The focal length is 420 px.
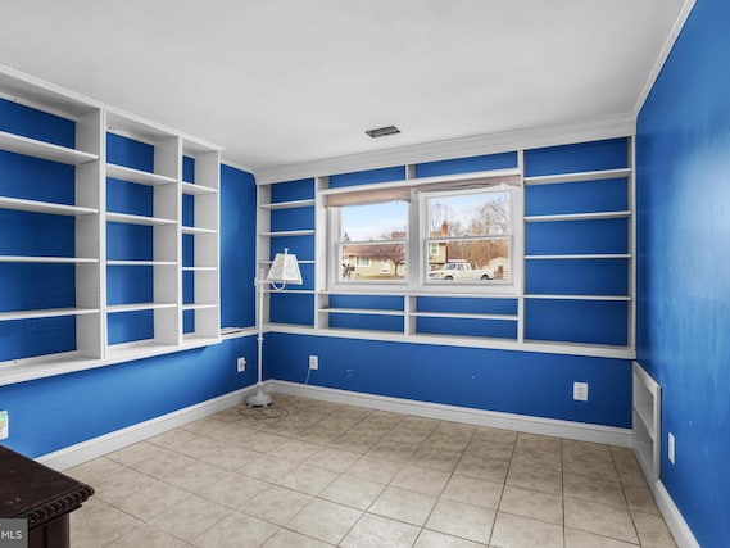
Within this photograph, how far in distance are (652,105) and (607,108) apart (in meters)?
0.47

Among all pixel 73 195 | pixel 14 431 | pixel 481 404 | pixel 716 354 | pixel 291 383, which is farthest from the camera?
pixel 291 383

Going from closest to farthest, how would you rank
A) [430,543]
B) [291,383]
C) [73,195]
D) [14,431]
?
[430,543] → [14,431] → [73,195] → [291,383]

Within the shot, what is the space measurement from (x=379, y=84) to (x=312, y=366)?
290 centimetres

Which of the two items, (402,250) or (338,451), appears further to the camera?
(402,250)

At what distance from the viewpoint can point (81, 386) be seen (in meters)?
2.82

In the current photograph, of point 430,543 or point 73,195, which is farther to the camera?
point 73,195

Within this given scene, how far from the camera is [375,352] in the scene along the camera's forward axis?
13.6 feet

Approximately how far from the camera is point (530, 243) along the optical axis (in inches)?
143

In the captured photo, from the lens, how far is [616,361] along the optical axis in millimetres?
3244

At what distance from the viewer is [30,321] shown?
269 cm

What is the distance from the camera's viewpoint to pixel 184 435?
10.9ft

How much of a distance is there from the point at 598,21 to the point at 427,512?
2645 millimetres

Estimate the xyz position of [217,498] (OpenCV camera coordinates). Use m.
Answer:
(-0.87, 1.31, 2.40)

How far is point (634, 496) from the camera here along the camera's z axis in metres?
2.51

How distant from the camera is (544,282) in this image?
3612mm

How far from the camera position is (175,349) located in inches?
133

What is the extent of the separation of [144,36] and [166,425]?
2.86 metres

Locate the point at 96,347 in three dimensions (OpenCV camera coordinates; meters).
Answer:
(-1.89, 0.51, 2.85)

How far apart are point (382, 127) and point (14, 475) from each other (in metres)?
3.15

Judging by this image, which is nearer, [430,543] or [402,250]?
[430,543]

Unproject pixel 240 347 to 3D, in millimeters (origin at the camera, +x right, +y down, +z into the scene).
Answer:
(-1302, 763, 4288)

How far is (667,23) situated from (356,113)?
185 centimetres
